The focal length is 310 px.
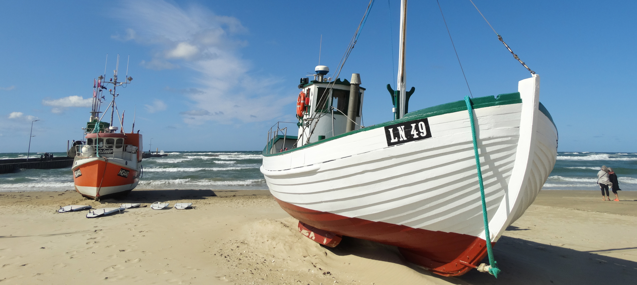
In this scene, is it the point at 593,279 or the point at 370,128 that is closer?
the point at 370,128

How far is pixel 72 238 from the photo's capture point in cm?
666

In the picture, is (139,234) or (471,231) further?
(139,234)

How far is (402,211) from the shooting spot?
408 cm

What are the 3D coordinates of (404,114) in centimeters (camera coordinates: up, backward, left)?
(47, -521, -143)

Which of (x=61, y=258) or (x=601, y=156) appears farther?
(x=601, y=156)

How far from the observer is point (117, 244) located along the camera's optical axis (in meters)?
6.19

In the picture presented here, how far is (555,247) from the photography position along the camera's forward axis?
22.6ft

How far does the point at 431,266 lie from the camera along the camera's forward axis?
459 cm

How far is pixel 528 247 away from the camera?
271 inches

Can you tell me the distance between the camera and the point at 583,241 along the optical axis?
7.49 metres

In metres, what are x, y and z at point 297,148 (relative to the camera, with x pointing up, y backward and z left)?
(-0.09, -5.23, 0.35)

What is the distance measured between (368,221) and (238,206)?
870 cm

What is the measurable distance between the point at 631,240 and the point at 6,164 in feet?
133

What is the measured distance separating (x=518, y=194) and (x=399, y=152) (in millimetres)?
1425

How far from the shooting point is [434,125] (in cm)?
371

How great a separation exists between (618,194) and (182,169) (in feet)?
106

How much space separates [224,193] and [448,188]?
14.2 m

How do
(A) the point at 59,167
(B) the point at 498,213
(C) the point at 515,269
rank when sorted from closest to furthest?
(B) the point at 498,213 < (C) the point at 515,269 < (A) the point at 59,167

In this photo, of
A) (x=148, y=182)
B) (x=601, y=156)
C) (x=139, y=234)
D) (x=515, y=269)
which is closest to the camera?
(x=515, y=269)

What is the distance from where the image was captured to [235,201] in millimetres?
13484

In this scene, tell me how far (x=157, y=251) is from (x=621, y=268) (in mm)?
8504

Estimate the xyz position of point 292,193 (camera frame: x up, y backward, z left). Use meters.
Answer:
(-0.91, -5.62, 0.47)
